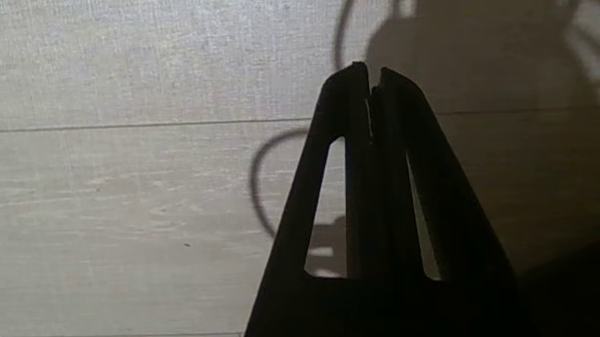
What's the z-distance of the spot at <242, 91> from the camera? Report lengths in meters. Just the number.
0.451
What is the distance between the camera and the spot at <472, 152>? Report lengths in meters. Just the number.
0.468
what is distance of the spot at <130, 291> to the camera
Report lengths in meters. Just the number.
0.539
